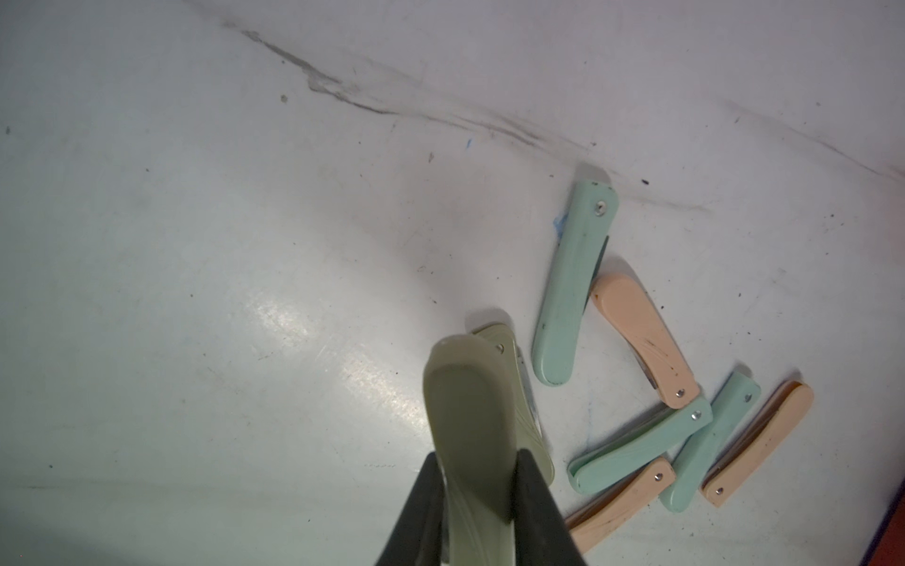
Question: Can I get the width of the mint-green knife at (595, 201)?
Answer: 2.0 cm

